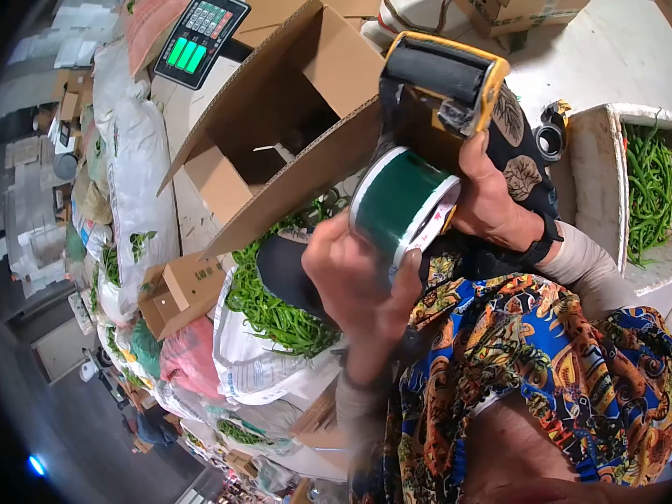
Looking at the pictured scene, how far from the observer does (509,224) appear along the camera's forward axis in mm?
191

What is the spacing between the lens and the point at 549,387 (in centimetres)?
11.9

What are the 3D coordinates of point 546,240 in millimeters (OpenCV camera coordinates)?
(214, -9, 200)

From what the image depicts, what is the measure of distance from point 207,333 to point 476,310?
1.101m

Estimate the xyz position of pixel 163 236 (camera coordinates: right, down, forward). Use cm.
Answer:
(-74.3, -5.4, 92.3)

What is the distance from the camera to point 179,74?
1.372 feet

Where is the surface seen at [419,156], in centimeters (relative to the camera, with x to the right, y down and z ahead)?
(5.8, -6.7, 16.6)

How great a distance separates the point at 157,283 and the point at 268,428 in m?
0.873

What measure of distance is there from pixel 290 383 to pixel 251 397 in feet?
0.934

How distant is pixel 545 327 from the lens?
0.177m

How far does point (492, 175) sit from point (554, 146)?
59.7 centimetres

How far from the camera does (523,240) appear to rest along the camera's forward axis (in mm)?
204

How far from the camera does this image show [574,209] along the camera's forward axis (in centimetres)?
47.4

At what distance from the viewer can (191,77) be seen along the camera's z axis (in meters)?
0.433

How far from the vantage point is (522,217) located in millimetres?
192

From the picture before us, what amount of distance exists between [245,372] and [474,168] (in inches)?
39.70

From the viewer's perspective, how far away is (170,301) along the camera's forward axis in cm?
104.5
